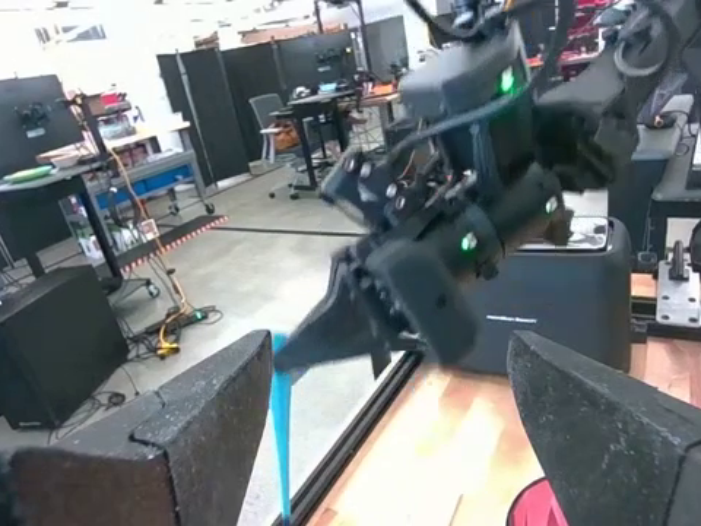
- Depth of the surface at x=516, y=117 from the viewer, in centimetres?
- 26.2 cm
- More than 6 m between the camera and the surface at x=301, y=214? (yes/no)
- No
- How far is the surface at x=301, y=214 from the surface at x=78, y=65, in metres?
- 2.599 m
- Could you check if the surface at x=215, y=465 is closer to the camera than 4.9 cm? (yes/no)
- No
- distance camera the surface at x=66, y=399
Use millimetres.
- 2111 mm
